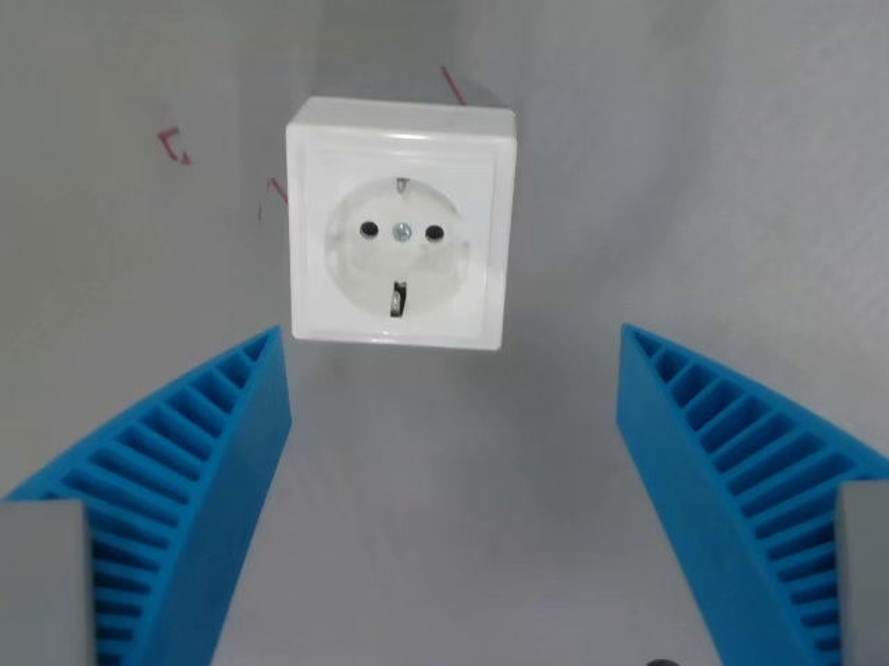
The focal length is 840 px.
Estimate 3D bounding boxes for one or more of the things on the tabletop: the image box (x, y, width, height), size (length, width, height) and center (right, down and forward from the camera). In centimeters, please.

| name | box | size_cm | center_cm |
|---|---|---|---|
| white power socket | [286, 97, 231, 253] | [6.2, 5.9, 4.9] | [-1.2, -3.5, 25.2] |

